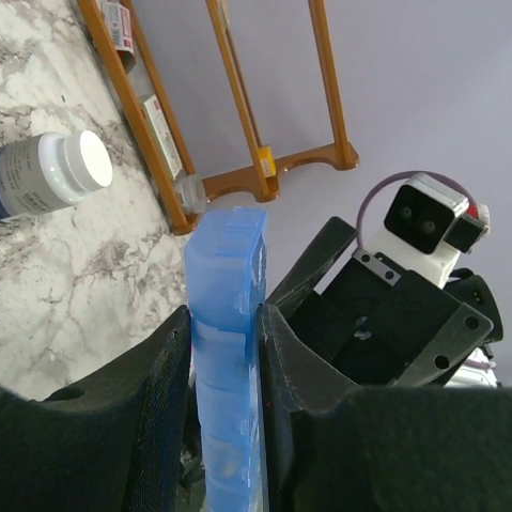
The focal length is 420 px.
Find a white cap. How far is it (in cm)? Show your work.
Location: (87, 155)
Edges: (79, 132), (98, 189)
Size in the image = sqrt((98 - 79)**2 + (189 - 132)**2) = 60 px
True size ~ 3.8 cm
Distance from the camera = focal length * true size / size in the image = 420 * 3.8 / 60 = 26.6 cm
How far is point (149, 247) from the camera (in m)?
0.556
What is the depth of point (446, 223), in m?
0.270
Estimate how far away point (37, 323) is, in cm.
31.5
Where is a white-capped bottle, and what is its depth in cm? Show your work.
Location: (44, 173)
Edges: (26, 140), (47, 212)
Size in the image = sqrt((47 - 26)**2 + (212 - 140)**2) = 75 px
True size ~ 4.7 cm
Distance from the camera = focal length * true size / size in the image = 420 * 4.7 / 75 = 26.3 cm
